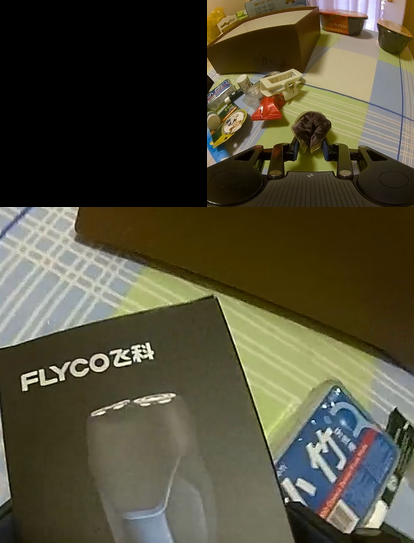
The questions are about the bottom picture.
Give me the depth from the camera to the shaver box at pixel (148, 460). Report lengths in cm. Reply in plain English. About 11.9 centimetres.
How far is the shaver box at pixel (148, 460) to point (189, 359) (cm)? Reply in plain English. Straight line: 3.4 centimetres.
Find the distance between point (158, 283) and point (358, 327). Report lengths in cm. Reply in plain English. Just about 11.4 centimetres.
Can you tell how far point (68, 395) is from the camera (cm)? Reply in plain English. I'd estimate 13.0 centimetres.
